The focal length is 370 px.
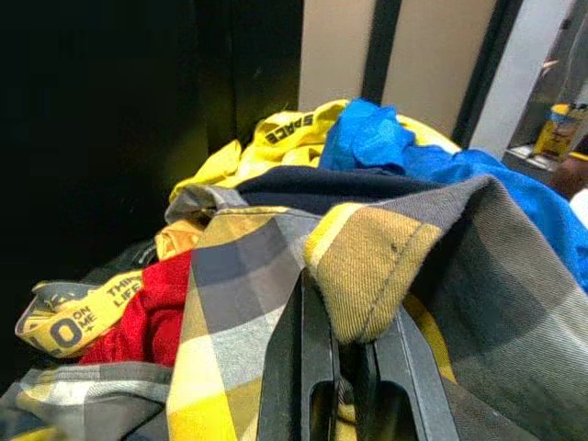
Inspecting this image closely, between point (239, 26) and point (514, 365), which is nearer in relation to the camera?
point (514, 365)

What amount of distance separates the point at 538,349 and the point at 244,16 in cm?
40.4

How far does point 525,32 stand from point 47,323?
3.553ft

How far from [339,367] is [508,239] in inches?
2.32

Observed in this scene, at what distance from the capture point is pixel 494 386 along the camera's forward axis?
0.103 metres

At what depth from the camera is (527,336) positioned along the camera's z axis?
0.097 metres

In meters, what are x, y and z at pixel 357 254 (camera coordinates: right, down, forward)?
(0.013, 0.008, 0.075)

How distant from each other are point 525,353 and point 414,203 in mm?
55

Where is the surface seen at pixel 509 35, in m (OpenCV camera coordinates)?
(0.505, -0.422, 0.872)

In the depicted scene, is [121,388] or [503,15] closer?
[121,388]

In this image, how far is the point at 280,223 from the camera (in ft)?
0.589

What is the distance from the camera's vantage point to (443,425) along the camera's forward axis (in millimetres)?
62

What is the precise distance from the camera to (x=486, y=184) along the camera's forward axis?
100 mm

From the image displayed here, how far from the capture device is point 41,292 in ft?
0.935

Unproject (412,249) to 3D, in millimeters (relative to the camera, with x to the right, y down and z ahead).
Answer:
(23, 7, 73)

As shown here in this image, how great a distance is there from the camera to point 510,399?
0.101 metres

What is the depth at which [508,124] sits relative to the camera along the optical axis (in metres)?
0.994

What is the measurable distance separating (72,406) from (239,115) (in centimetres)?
33.4

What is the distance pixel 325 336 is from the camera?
0.073m

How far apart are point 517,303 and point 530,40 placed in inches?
41.33

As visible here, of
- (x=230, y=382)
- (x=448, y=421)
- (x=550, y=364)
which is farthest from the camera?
(x=230, y=382)

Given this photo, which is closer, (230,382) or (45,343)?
(230,382)

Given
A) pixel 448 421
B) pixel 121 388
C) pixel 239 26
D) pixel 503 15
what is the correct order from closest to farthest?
pixel 448 421, pixel 121 388, pixel 239 26, pixel 503 15
